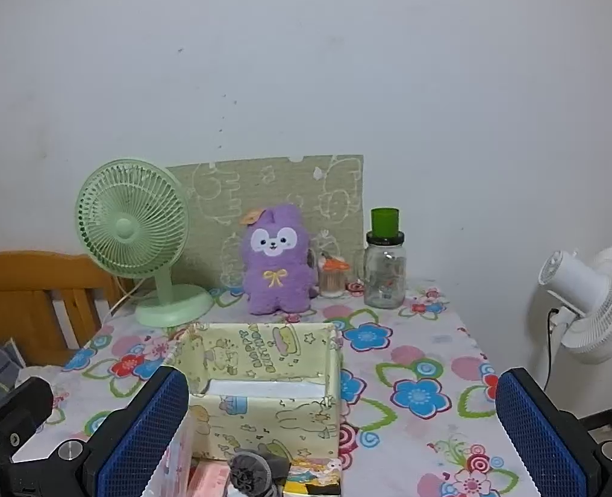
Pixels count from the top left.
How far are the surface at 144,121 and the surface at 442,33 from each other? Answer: 0.684 m
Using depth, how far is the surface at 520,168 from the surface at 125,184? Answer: 0.825 m
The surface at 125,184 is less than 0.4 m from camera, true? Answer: No
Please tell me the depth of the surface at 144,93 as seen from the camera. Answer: 0.731 m
